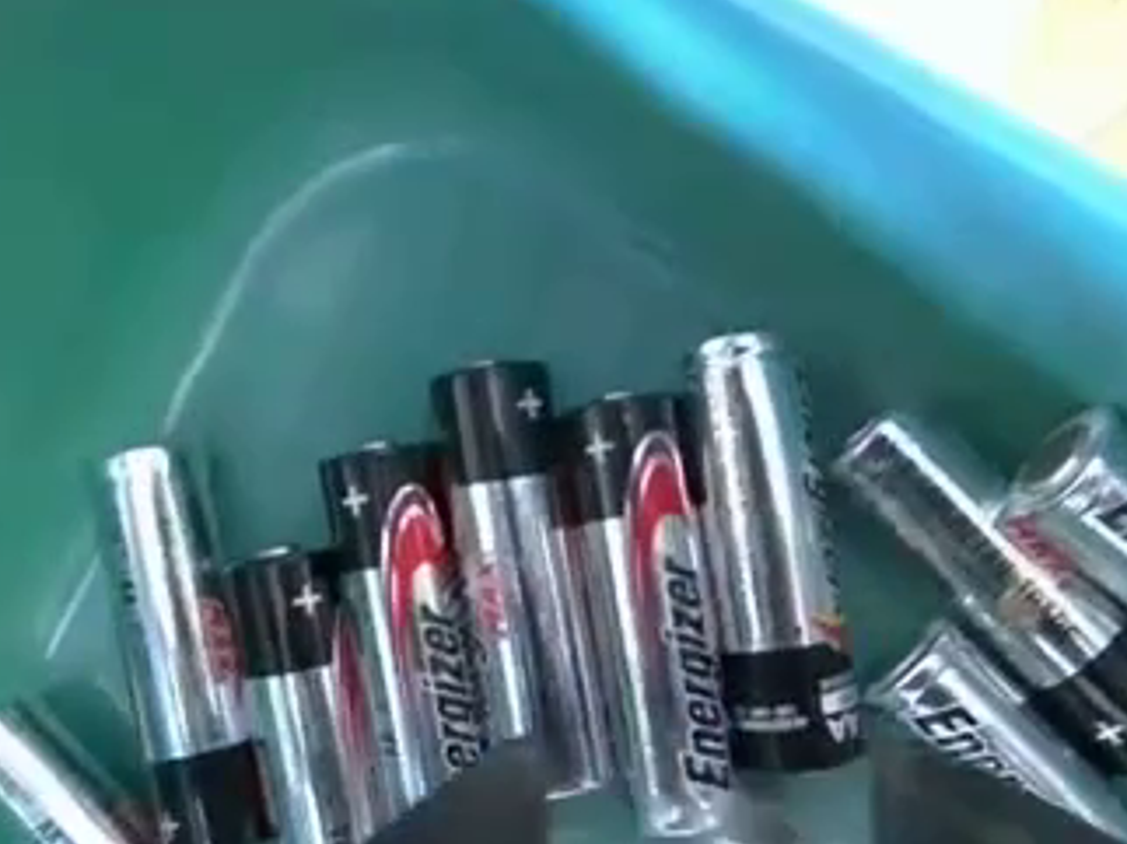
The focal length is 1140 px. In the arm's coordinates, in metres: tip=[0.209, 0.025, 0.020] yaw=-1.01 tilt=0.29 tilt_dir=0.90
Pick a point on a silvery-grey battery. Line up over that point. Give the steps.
Silvery-grey battery: pixel (176, 625)
Going straight down, the gripper lands at: (730, 761)
Gap right in the picture ≈ -0.061 m
Gap up in the picture ≈ 0.015 m
Picture right, in the arm's axes = (cos(yaw), sin(yaw)) = (cos(-1.01), sin(-1.01)) = (0.532, -0.847)
Picture up, in the arm's axes = (-sin(yaw), cos(yaw)) = (0.847, 0.532)
Move = gap right · picture right + gap up · picture up = -0.061 · (0.532, -0.847) + 0.015 · (0.847, 0.532) = (-0.020, 0.060) m
New position = tip + move = (0.209, 0.025) + (-0.020, 0.060) = (0.189, 0.085) m
Distance to move = √((-0.020)² + 0.060²) = 0.063 m
Lined up before the move (within 0.02 m)? 0.063 ≥ 0.02, so no
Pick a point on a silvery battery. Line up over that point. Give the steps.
Silvery battery: pixel (635, 485)
Going straight down, the gripper lands at: (730, 761)
Gap right in the picture ≈ -0.010 m
Gap up in the picture ≈ 0.030 m
Picture right, in the arm's axes = (cos(yaw), sin(yaw)) = (cos(-1.01), sin(-1.01)) = (0.532, -0.847)
Picture up, in the arm's axes = (-sin(yaw), cos(yaw)) = (0.847, 0.532)
Move = gap right · picture right + gap up · picture up = -0.010 · (0.532, -0.847) + 0.030 · (0.847, 0.532) = (0.020, 0.024) m
New position = tip + move = (0.209, 0.025) + (0.020, 0.024) = (0.229, 0.049) m
Distance to move = √(0.020² + 0.024²) = 0.031 m
Lined up before the move (within 0.02 m)? 0.031 ≥ 0.02, so no
